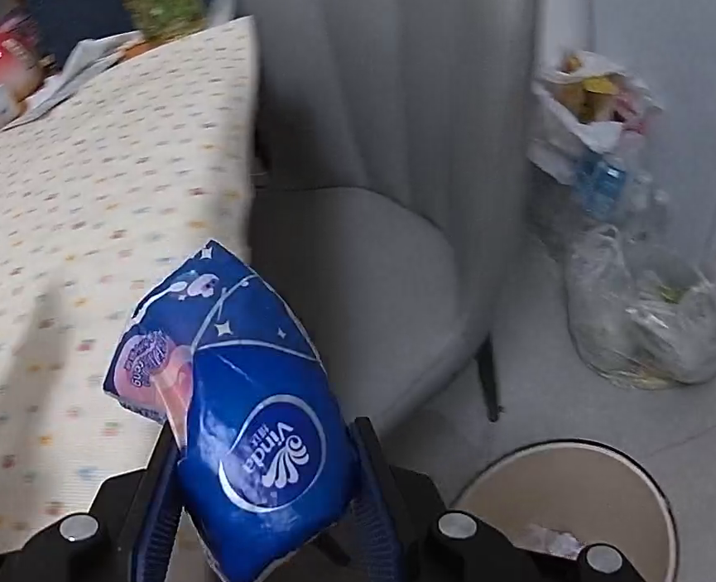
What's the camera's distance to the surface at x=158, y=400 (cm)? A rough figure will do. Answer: 10 centimetres, roughly.
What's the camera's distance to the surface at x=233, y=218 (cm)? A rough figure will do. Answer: 31 centimetres, roughly.
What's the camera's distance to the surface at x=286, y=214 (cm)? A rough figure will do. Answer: 75 centimetres, roughly.
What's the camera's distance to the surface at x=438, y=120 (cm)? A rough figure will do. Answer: 55 centimetres, roughly.
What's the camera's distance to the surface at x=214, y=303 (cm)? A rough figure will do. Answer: 11 centimetres, roughly.
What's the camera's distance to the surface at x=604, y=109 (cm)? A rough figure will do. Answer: 95 centimetres, roughly.
